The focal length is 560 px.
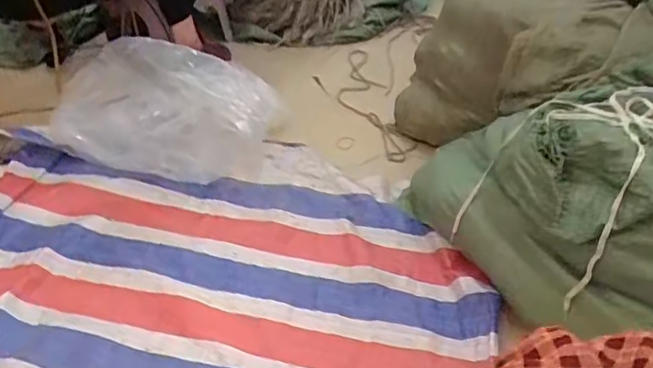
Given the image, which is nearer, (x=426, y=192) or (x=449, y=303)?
(x=449, y=303)

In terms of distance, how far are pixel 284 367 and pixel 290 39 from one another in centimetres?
108.5

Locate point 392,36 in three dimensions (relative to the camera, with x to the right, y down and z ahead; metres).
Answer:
(0.214, -0.474, 1.821)

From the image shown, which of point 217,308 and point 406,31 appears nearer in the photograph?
point 217,308

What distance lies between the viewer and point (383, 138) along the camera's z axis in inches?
54.97

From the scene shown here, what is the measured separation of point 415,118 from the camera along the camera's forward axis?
139.0 centimetres

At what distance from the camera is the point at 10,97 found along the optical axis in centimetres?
168.8

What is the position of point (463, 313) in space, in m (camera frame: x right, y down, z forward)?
(0.244, 0.232, 0.997)

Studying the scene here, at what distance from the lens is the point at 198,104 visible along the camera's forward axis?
1194 millimetres

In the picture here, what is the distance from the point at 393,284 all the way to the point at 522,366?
0.74 metres

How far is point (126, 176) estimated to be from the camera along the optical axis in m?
1.14

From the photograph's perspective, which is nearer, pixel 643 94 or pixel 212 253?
pixel 643 94

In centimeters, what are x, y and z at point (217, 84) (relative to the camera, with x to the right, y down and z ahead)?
(-22.1, -20.2, 114.5)

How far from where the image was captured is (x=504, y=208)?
879 mm

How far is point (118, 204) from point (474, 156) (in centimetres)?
70.8

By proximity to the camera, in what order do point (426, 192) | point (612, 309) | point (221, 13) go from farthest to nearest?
point (221, 13) → point (426, 192) → point (612, 309)

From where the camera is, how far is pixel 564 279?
33.44 inches

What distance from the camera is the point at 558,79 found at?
1029 mm

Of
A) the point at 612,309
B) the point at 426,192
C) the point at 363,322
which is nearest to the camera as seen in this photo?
the point at 612,309

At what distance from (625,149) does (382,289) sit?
46.9 centimetres

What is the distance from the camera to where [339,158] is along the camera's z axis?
1370 mm

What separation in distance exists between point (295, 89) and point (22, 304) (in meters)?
1.01

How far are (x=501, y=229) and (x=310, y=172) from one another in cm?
50.1
